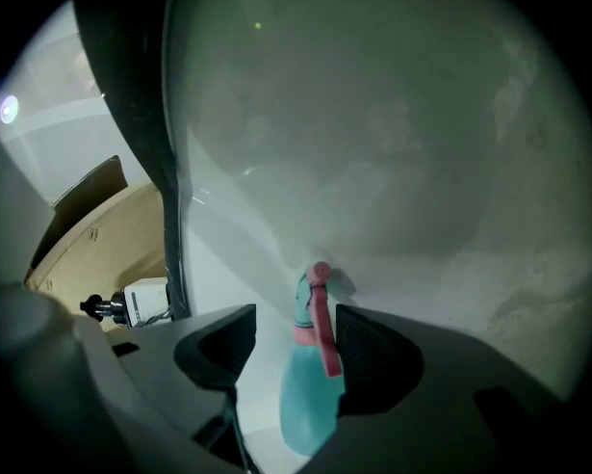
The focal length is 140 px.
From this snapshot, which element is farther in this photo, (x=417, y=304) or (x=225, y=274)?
(x=225, y=274)

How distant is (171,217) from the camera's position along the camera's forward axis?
11.9 centimetres

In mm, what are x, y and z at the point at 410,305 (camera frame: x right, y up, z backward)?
(106, -64, -107)

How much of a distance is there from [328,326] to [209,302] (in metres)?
0.132

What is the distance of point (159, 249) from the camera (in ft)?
0.604

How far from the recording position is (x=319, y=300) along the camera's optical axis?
9.0 centimetres

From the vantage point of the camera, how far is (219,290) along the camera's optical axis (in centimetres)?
14.4

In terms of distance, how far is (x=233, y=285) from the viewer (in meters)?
0.145

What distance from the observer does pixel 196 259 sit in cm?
13.8

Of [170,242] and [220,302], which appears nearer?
[170,242]

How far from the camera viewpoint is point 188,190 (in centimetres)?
13.2

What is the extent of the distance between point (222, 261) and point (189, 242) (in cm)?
4.3

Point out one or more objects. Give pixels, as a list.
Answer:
- teal spray bottle [309,397]

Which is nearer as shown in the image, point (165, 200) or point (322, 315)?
point (322, 315)

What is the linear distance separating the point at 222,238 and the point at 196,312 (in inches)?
3.67

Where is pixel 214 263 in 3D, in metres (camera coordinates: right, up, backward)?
(-0.088, -0.029, -0.143)

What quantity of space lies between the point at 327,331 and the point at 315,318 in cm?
1.2

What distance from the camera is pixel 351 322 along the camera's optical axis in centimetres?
7.2
